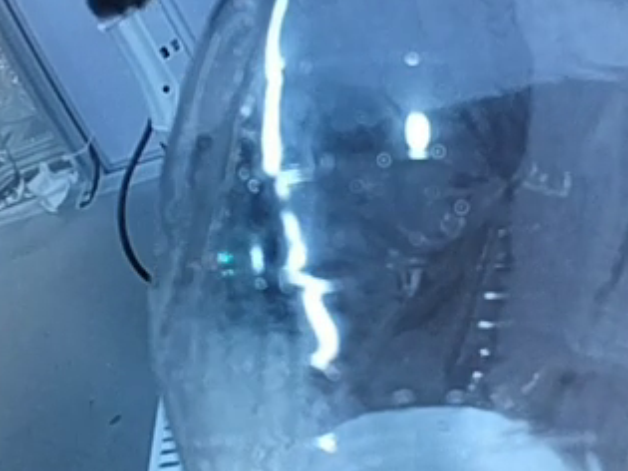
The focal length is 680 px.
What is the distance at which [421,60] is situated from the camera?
5.5cm

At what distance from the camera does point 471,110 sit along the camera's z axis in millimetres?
54

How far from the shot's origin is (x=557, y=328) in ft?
0.18

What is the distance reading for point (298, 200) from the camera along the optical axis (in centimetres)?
5.7

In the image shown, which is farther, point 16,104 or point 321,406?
point 16,104

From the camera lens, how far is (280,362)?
0.189 ft

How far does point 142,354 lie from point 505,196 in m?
0.56

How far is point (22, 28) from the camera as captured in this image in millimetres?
695

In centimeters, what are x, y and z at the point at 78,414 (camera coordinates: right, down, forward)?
(-20.6, 15.3, 55.3)

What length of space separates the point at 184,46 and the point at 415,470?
1.519 ft

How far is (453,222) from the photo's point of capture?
5.4 cm

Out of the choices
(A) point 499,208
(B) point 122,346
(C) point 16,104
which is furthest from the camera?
(C) point 16,104

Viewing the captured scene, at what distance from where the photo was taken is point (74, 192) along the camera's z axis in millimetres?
798

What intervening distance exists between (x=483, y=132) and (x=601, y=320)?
19 millimetres

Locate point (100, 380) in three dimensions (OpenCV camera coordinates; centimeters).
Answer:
(-19.0, 12.7, 57.2)

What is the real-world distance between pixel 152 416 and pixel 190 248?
1.632 feet

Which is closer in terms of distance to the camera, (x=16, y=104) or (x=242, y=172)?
(x=242, y=172)

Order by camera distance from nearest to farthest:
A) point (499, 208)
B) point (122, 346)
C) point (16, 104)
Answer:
point (499, 208), point (122, 346), point (16, 104)

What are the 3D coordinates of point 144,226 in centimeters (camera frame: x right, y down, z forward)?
(-18.2, -0.8, 71.5)

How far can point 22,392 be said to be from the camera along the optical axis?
1.955ft

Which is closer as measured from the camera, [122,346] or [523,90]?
[523,90]

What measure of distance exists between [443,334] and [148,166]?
77.8cm
